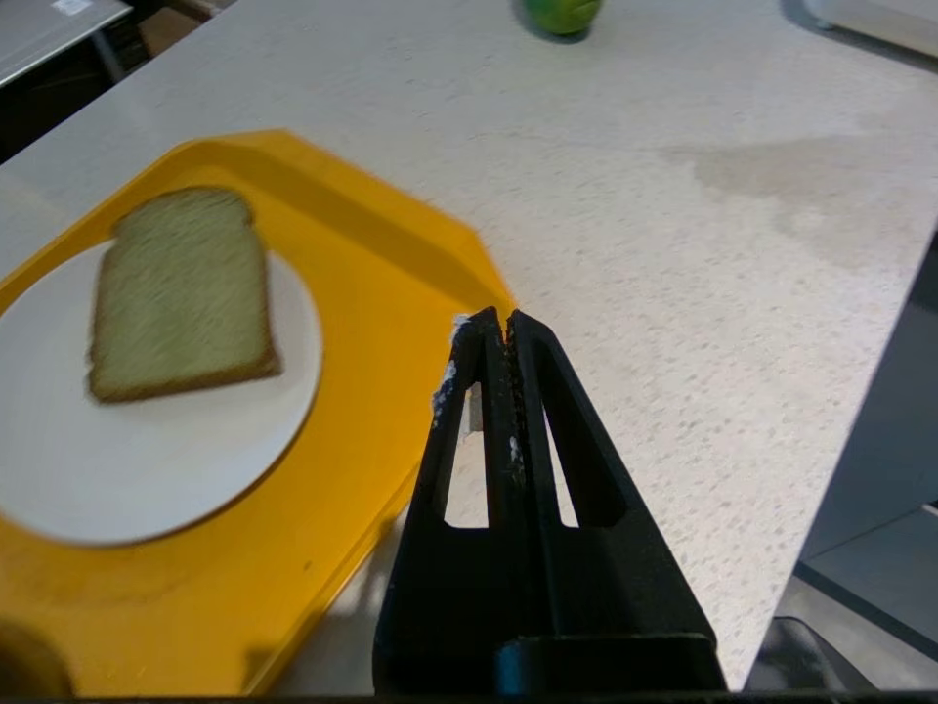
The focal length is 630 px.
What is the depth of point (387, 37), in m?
0.556
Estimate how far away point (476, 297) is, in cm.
40.0
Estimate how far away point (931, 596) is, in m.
0.904
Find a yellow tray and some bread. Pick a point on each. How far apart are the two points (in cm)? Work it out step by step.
Yellow tray: pixel (366, 244), depth ≈ 43.2 cm
Bread: pixel (182, 290), depth ≈ 38.3 cm
Gap in the image plane ≈ 11.3 cm
Depth gap = 43.2 - 38.3 = 4.9 cm
Straight-line distance = sqrt(gap in the image plane^2 + depth gap^2) = sqrt(11.3^2 + 4.9^2) = 12.3 cm
